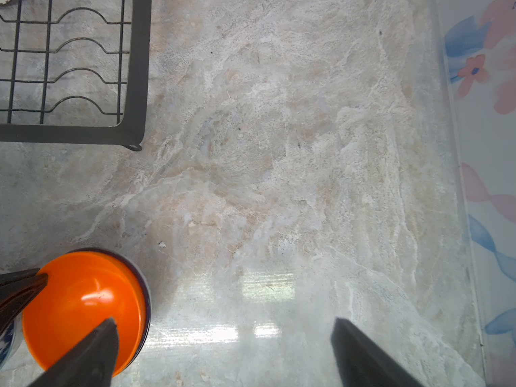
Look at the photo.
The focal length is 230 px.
Operator: What side-to-side motion aligns the claw with the orange bowl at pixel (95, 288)?
(A) 133 mm right
(B) 133 mm left
Robot: (B)
Operator: How far forward is the orange bowl, measured from the fingertips along where the gripper points?
(A) 208 mm
(B) 383 mm
(C) 113 mm
(D) 62 mm
Robot: (C)
